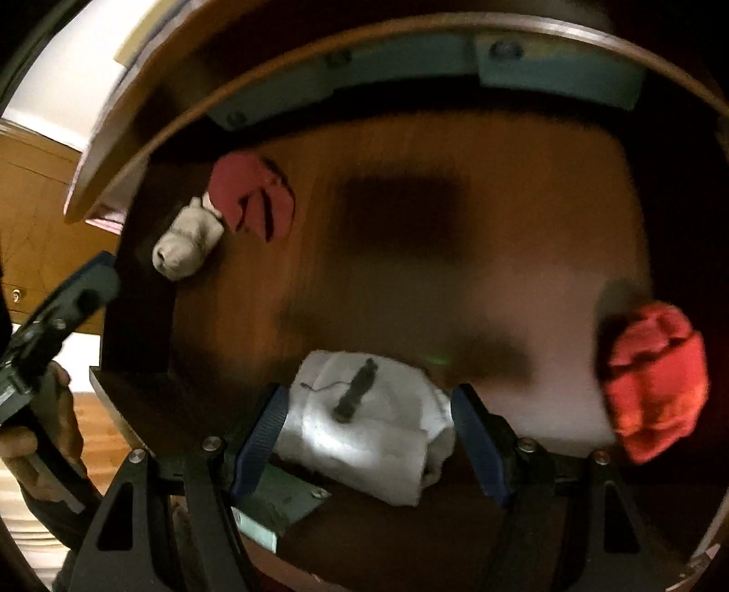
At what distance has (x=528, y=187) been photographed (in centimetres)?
12.5

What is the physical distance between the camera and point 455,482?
125 mm

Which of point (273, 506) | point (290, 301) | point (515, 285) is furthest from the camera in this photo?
point (290, 301)

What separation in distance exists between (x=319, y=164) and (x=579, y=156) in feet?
0.571

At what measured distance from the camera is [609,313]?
105 millimetres

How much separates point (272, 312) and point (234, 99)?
0.617ft

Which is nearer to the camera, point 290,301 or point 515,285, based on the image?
point 515,285

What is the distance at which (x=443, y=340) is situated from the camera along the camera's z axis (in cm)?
13.9

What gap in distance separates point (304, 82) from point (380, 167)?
0.098m

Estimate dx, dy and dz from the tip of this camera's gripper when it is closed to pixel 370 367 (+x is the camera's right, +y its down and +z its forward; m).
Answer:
(0.000, -0.011, 0.006)

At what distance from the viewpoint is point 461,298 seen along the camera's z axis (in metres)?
0.138

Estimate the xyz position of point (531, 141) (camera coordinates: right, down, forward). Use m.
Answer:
(0.097, -0.102, 0.122)

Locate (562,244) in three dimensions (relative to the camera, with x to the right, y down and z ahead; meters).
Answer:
(0.101, -0.036, 0.116)

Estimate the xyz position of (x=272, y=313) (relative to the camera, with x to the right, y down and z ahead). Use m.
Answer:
(-0.064, -0.001, 0.182)

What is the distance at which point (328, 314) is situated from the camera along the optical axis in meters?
0.165

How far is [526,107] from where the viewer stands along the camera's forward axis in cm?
12.3

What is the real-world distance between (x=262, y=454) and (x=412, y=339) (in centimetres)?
9.3

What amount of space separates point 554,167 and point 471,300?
0.095 meters

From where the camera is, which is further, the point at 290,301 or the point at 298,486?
the point at 290,301

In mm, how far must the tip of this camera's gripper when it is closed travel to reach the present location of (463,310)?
62

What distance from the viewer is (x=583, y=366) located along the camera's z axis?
4.32 inches

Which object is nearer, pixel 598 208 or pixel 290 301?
pixel 598 208

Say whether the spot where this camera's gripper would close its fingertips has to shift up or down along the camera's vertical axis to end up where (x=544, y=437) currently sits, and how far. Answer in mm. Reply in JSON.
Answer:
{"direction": "down", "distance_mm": 28}

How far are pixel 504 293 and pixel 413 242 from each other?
0.056 m

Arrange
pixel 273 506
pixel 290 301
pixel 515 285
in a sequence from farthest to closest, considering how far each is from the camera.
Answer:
pixel 290 301, pixel 515 285, pixel 273 506

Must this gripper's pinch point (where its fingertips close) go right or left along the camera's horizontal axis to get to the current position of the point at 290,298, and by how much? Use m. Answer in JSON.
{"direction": "left", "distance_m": 0.051}

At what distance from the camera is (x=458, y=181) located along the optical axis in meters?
0.141
